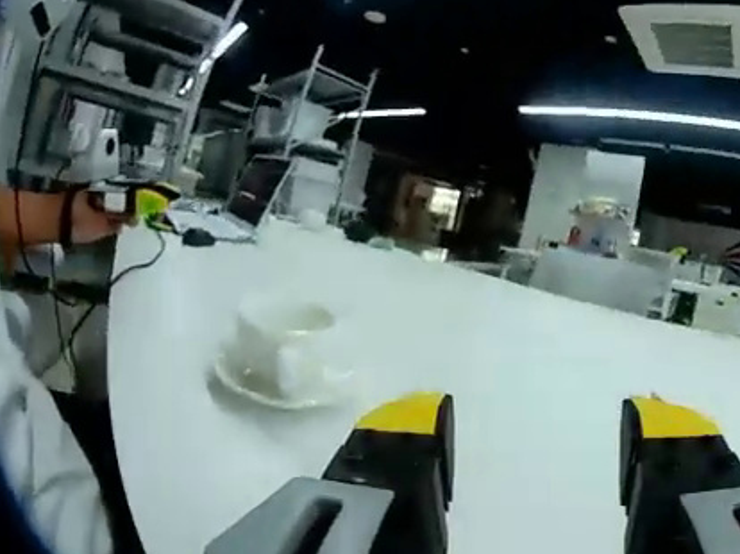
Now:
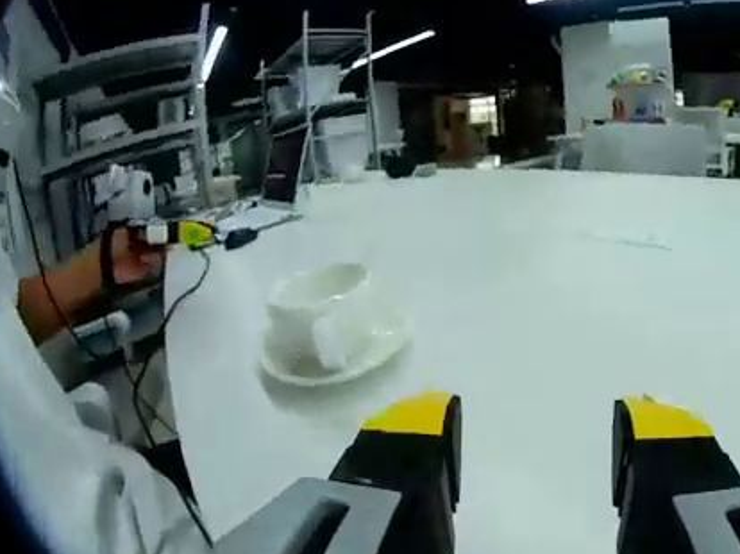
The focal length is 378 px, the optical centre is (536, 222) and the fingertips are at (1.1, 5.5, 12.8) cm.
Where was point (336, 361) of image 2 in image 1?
[291, 389]
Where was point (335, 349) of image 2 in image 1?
[292, 377]
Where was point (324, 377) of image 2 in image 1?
[272, 399]
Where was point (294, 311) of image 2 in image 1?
[263, 333]
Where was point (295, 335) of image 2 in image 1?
[255, 353]
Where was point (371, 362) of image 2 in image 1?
[318, 399]
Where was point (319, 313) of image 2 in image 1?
[283, 342]
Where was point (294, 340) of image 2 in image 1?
[250, 357]
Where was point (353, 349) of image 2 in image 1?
[304, 382]
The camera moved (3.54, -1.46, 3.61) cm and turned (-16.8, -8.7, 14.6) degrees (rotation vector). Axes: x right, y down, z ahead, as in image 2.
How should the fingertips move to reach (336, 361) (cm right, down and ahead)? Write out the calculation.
Same point in image 1: (291, 389)
Lens distortion: too large to triangulate
Estimated depth ~ 25.7 cm
Right of the camera ~ -16.0 cm
Down from the camera ~ 11.1 cm
Offset = (right, down, depth) - fingertips = (-16.0, 11.1, 25.7) - (1.1, 5.5, 12.8) = (-17.1, 5.6, 12.9) cm
Between the fingers? no
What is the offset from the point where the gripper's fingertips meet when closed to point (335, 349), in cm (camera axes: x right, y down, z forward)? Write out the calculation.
Same point in image 1: (292, 377)
Lens distortion: noticeable, but triangulation still works here
With the camera's turn undone = (292, 377) rotated by (16.8, 8.7, -14.6) degrees = (408, 293)
Parallax in x = 408 - 335 = 73 px
Pixels from centre = 408 - 536 = -128 px
Depth = (focal length * move right - pixels from centre * move ahead) / parallax = (378 * 3.54 - (-128) * 3.61) / 73 = (1338.12 - (-462.08)) / 73 = 1800.2 / 73 = 24.7 cm
Right of the camera ~ -15.3 cm
Down from the camera ~ 9.6 cm
Offset = (right, down, depth) - fingertips = (-15.3, 9.6, 24.7) - (1.1, 5.5, 12.8) = (-16.4, 4.1, 11.9) cm
Between the fingers? no
